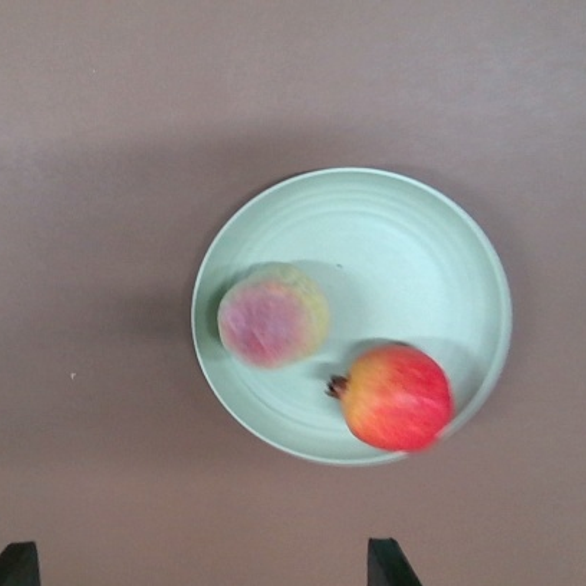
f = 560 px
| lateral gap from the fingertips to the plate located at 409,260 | 5 inches to the right |
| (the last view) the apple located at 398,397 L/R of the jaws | Right |
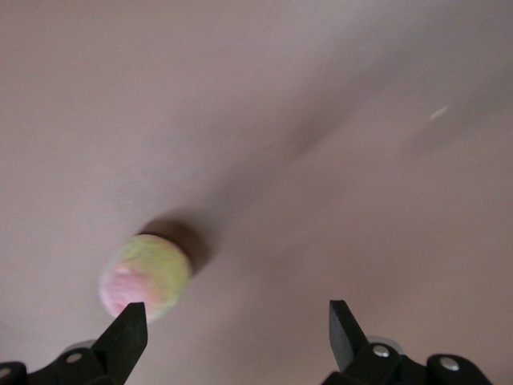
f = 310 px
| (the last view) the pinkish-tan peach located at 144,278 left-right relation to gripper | Left |
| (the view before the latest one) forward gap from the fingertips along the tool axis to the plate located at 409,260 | 10 inches |
